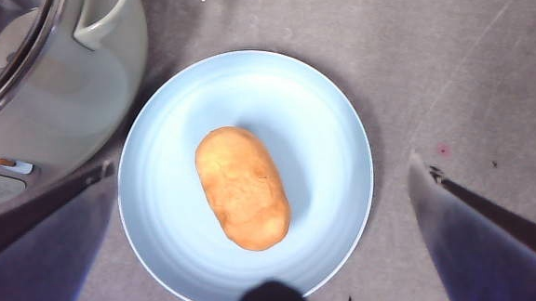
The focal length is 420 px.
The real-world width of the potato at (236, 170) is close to 5.2 cm.
